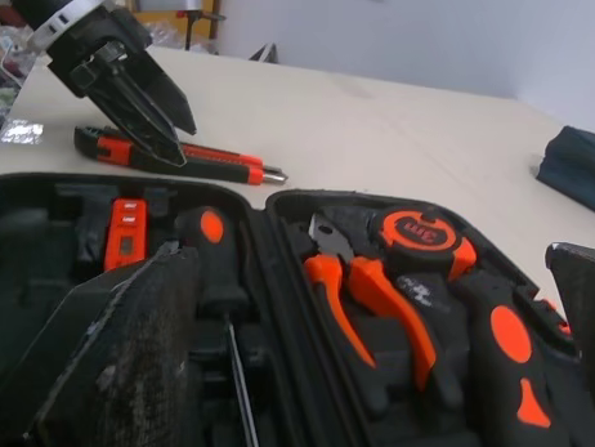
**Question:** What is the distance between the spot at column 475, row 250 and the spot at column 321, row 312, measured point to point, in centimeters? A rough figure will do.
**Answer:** Just about 13 centimeters.

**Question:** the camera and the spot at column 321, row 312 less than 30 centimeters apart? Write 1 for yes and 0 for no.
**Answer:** 1

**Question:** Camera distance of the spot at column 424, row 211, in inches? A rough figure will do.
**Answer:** About 13 inches from the camera.

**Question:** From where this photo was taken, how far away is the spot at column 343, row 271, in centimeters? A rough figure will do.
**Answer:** The depth is 27 centimeters.

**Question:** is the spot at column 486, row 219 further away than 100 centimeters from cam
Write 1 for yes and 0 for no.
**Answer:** 0

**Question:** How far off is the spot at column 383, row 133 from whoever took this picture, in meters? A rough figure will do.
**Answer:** Estimated at 0.57 meters.

